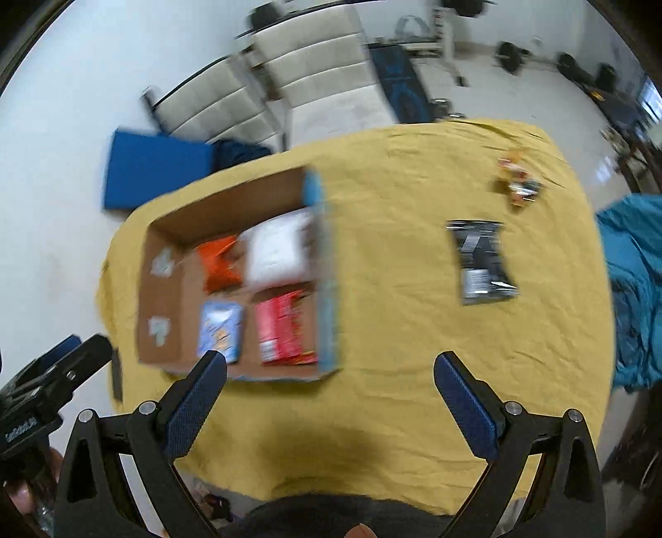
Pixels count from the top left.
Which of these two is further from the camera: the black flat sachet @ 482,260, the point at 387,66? the point at 387,66
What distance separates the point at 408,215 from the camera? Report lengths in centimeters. 35.7 centimeters
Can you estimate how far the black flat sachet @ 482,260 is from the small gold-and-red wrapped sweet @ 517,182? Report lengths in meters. 0.144 meters
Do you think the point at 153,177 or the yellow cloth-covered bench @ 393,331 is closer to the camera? the yellow cloth-covered bench @ 393,331
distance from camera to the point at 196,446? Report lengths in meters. 0.371 meters
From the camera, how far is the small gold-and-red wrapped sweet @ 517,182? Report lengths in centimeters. 28.3 centimeters
